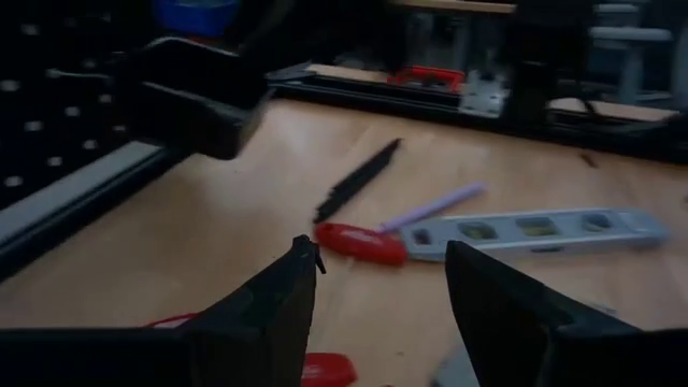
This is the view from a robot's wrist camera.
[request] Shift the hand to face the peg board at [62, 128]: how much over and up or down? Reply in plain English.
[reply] Move 25.5 cm left and 1.0 cm up.
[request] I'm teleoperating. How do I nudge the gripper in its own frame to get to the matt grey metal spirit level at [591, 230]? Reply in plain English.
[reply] Move the gripper 19.7 cm right, 7.1 cm down and 16.9 cm forward.
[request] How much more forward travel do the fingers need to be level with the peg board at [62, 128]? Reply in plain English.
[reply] Around 20.1 cm to go.
